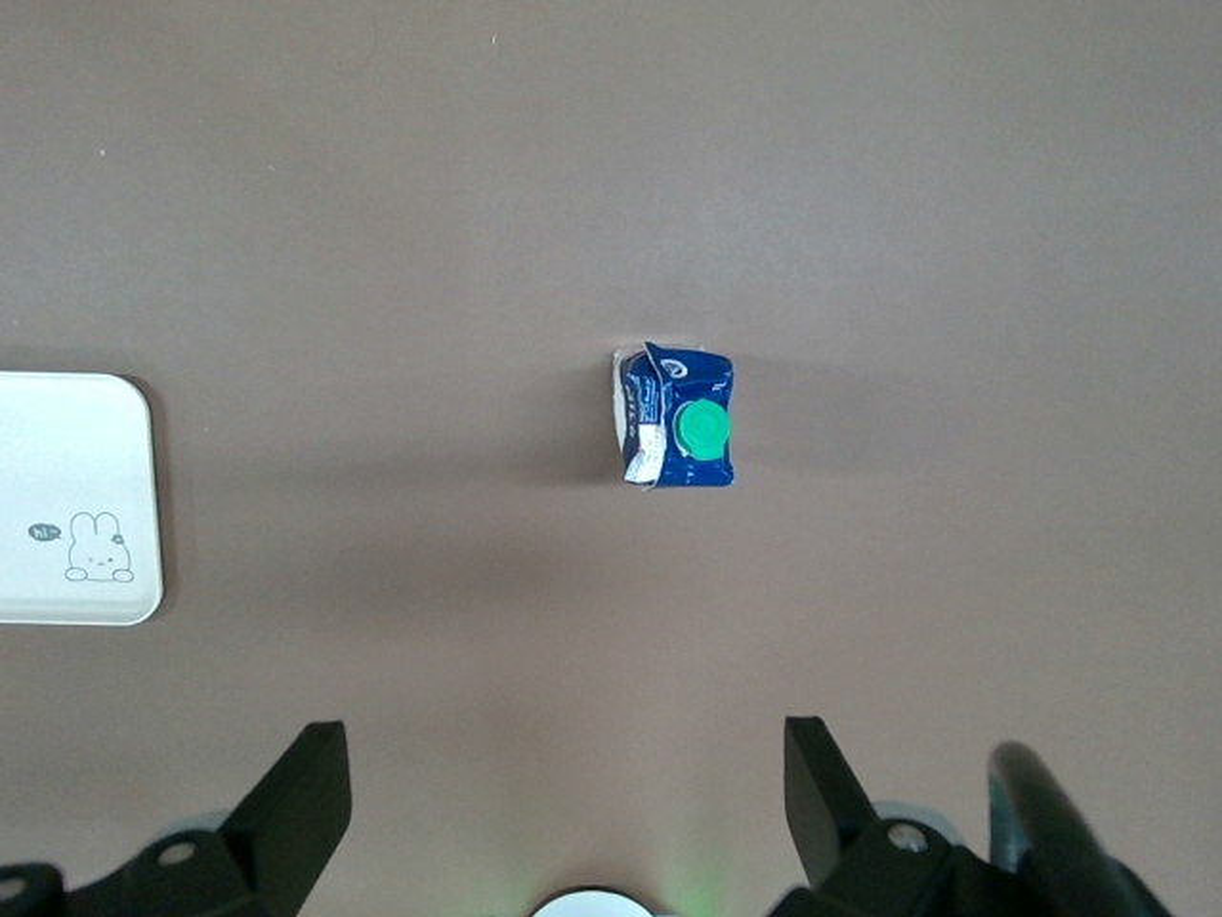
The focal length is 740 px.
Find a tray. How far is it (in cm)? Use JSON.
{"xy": [77, 499], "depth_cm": 62.4}
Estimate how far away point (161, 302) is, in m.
0.60
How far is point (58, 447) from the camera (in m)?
0.62
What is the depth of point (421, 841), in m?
0.69
